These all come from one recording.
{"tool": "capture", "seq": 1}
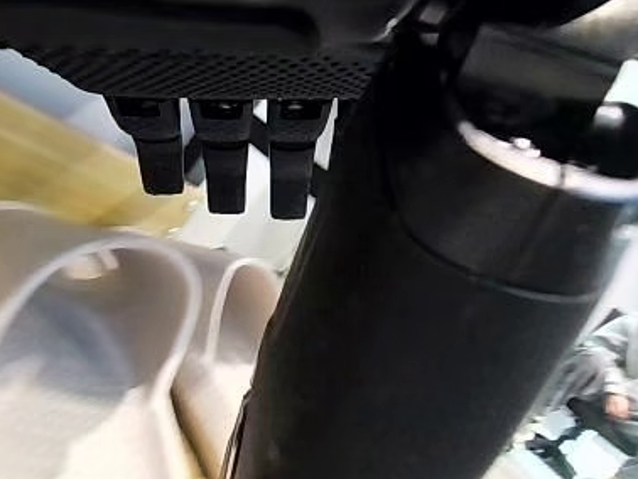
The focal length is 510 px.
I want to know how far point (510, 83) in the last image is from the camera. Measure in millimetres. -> 53
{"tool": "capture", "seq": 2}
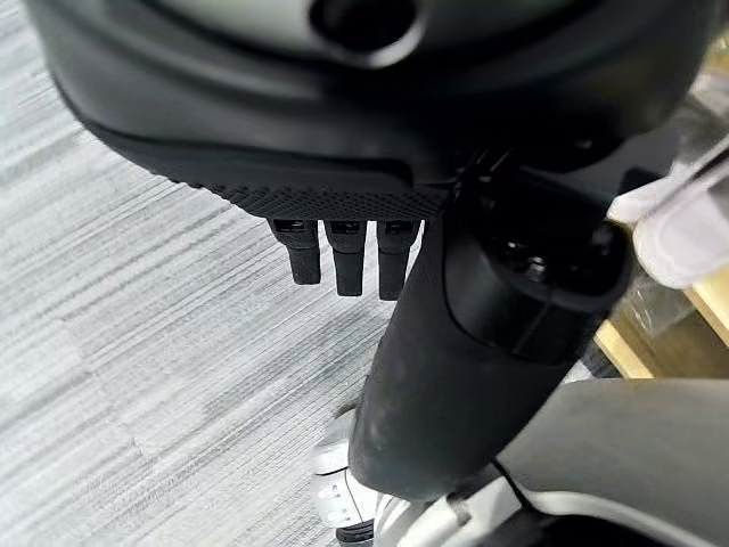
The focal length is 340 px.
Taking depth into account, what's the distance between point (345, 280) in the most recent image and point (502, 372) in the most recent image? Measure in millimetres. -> 142
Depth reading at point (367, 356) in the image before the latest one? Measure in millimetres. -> 67
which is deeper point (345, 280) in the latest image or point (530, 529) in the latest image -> point (345, 280) in the latest image
